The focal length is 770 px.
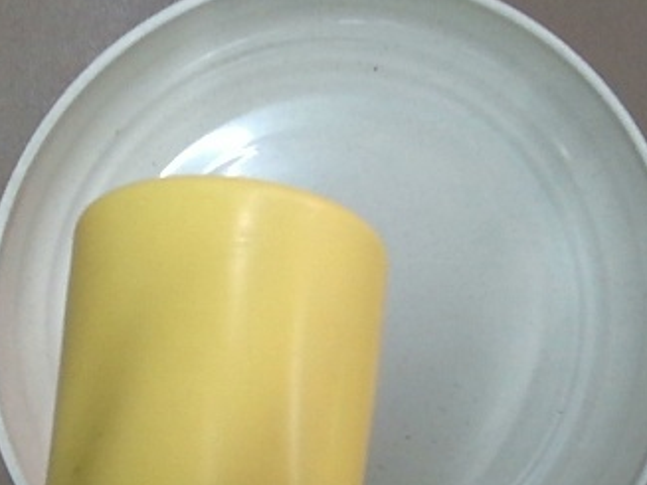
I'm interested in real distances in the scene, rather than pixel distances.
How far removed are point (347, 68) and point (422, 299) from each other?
0.073 meters

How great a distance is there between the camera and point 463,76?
0.237 meters

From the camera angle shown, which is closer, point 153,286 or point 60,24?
point 153,286

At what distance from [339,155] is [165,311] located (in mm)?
132

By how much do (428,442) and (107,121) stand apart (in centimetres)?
13.7

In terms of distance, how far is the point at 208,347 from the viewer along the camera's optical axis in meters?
0.111

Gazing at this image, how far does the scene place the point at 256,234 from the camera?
0.117 metres

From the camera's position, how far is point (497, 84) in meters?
0.238

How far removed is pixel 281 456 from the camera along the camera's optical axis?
10.9 cm

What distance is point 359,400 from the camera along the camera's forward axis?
0.123 metres

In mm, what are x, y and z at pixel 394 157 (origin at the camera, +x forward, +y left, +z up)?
(239, -21, 25)

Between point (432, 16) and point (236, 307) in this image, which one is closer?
point (236, 307)

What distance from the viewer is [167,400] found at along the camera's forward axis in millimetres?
108

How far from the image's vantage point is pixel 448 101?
0.783ft

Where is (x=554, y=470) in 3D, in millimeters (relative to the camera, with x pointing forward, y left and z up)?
(241, -73, -72)

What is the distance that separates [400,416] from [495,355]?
35 mm

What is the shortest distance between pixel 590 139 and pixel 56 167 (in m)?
0.157

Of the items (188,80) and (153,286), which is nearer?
(153,286)

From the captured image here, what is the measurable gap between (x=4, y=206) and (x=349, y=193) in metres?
0.100

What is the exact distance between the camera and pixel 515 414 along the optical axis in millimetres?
243

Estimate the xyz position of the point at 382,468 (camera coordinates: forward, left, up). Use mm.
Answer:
(237, -19, -71)
